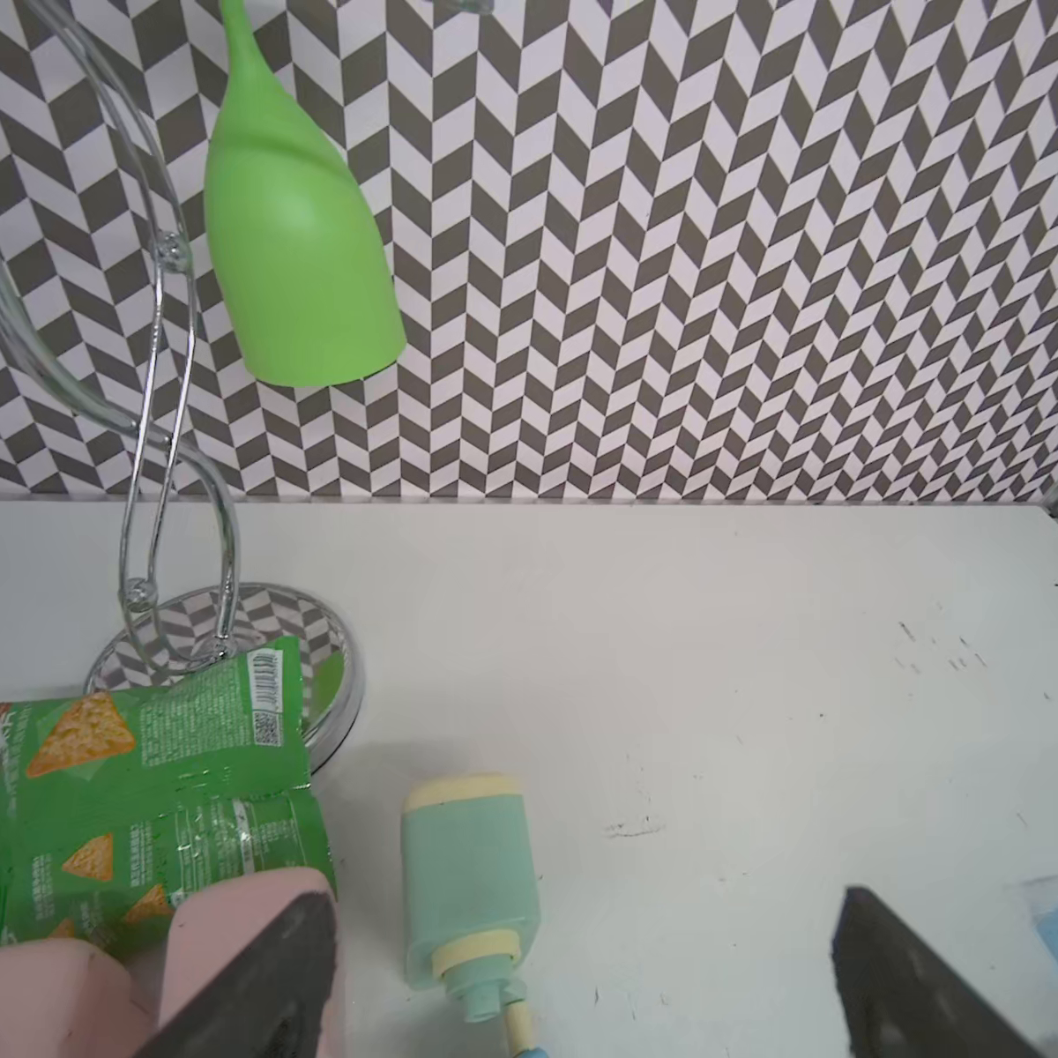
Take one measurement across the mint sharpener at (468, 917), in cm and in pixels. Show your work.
Actual span ≈ 5.4 cm
Edges: (404, 920), (541, 914)
Apparent span = sqrt((541 - 404)^2 + (920 - 914)^2) = 137 px
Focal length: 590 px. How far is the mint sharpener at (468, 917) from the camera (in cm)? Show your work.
Depth = focal length * actual span / apparent span = 590 * 5.4 / 137 = 23.3 cm
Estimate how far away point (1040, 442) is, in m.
0.637
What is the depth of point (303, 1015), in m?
0.080
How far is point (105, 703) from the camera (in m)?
0.279
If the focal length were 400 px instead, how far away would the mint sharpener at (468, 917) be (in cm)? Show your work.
Depth = focal length * actual span / apparent span = 400 * 5.4 / 137 = 15.8 cm
